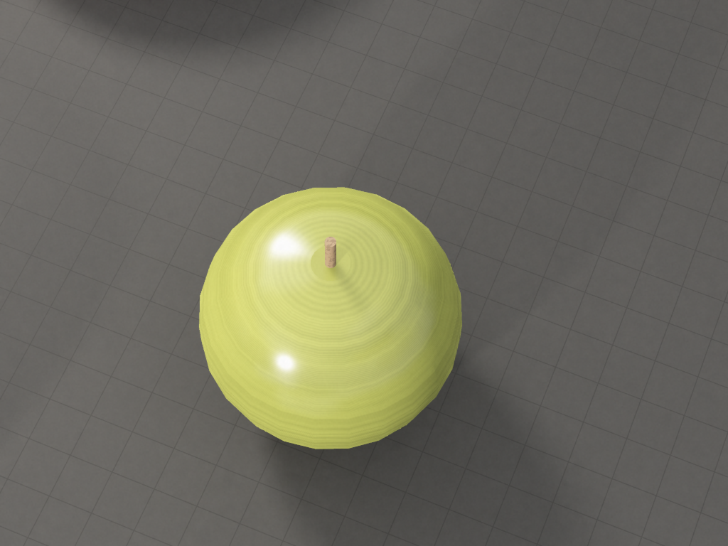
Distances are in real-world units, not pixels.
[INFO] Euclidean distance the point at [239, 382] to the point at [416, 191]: 9 cm
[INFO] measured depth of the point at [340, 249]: 38 cm
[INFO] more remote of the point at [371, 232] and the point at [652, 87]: the point at [652, 87]
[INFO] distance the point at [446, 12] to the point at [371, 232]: 11 cm
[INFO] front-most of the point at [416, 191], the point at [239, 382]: the point at [239, 382]
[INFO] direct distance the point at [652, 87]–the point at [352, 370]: 14 cm
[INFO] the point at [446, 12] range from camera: 48 cm
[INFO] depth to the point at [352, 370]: 38 cm
